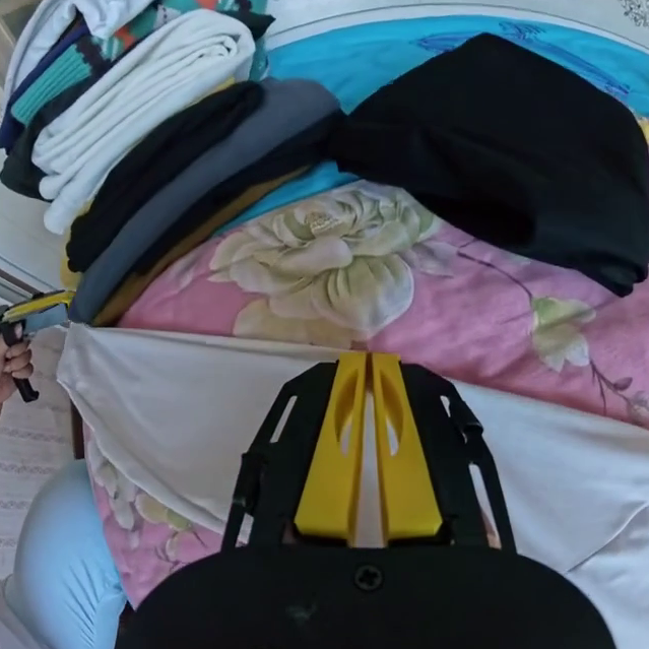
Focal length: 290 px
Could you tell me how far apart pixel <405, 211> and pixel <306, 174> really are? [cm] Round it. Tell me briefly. Straight line: 10 centimetres.
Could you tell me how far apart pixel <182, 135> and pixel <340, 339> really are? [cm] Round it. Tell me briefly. Straight line: 22 centimetres.
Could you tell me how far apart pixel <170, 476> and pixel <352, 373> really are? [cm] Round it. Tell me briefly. Straight line: 15 centimetres.
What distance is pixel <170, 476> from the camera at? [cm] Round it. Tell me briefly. Somewhere near 16 centimetres.
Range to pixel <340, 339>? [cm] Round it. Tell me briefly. 17 centimetres from the camera.
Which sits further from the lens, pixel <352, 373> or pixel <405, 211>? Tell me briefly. Pixel <405, 211>, I'd say.
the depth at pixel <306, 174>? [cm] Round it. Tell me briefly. Depth: 24 centimetres.
